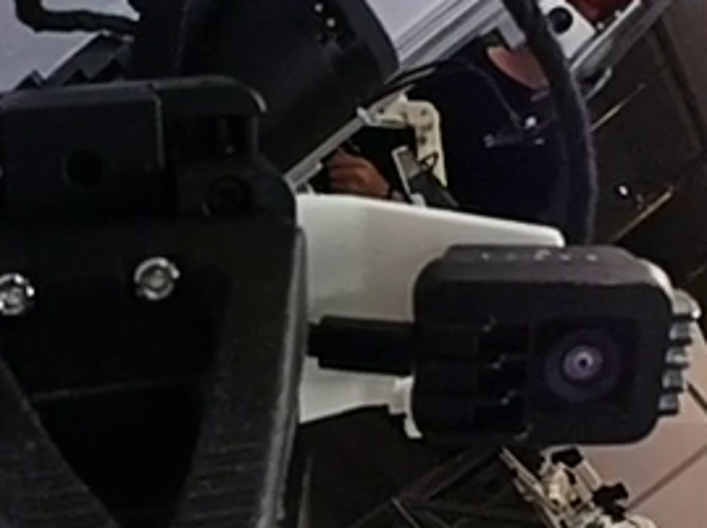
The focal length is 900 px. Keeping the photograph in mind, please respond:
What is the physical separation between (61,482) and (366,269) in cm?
9.2

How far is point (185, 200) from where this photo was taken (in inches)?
5.53

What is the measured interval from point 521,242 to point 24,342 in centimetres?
9.8

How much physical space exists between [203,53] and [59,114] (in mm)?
89

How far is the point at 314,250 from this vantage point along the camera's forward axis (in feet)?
0.565

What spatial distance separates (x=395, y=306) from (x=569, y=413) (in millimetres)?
39

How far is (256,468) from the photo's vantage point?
0.096 m

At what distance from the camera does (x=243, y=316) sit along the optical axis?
0.119 meters

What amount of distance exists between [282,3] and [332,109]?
0.032m

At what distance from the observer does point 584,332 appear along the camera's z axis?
16.0 centimetres

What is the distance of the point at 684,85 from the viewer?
409.8 cm

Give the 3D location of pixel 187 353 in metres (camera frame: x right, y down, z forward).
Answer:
(-0.024, 0.013, 0.128)

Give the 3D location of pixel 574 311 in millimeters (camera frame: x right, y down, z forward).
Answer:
(40, 9, 158)

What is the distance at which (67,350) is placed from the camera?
0.401 ft

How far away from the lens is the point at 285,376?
110 millimetres

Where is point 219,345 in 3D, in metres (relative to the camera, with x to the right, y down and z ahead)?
(-0.017, 0.010, 0.113)

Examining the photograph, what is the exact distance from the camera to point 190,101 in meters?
0.145

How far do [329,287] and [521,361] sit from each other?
0.039 meters
